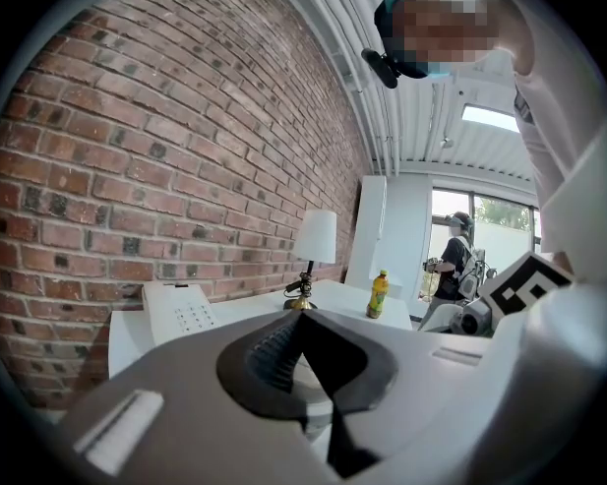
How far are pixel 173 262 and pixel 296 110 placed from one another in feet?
2.735

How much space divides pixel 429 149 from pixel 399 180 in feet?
2.831

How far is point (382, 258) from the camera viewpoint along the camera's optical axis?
8.742ft

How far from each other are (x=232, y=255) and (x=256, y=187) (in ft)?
0.861

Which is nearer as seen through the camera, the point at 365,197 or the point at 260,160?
the point at 260,160

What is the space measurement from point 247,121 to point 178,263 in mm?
512

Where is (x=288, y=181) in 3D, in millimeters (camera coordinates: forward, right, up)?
(667, -70, 289)

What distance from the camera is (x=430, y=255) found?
239.9 cm

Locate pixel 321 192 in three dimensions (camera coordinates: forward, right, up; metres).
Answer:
(0.956, 0.118, 0.336)

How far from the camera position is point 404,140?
199.9cm

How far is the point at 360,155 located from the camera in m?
1.721

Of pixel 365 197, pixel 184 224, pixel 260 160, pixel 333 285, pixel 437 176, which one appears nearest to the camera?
pixel 184 224

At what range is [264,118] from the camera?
0.466 meters

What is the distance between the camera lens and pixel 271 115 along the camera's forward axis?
487mm

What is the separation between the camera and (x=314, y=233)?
48.4 cm

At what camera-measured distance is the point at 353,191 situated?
1604 millimetres

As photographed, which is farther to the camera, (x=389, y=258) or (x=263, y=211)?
(x=389, y=258)
